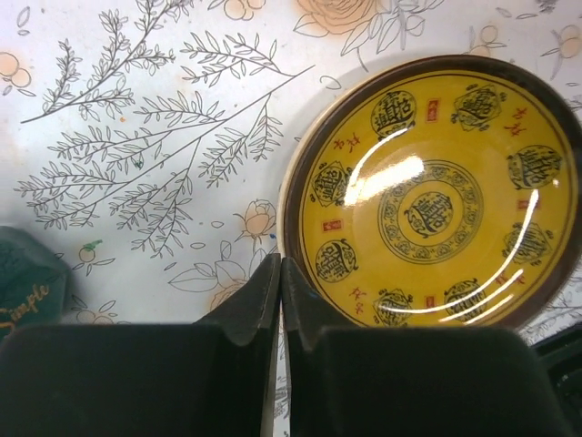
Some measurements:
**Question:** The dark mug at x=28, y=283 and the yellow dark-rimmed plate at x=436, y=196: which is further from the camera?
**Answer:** The yellow dark-rimmed plate

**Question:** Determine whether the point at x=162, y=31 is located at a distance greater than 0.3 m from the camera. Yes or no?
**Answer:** No

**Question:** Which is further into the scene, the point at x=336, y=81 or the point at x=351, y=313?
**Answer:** The point at x=336, y=81

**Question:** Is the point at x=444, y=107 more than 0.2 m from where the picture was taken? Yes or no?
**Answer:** No

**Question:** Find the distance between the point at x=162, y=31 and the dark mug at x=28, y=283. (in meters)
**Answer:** 0.122 m

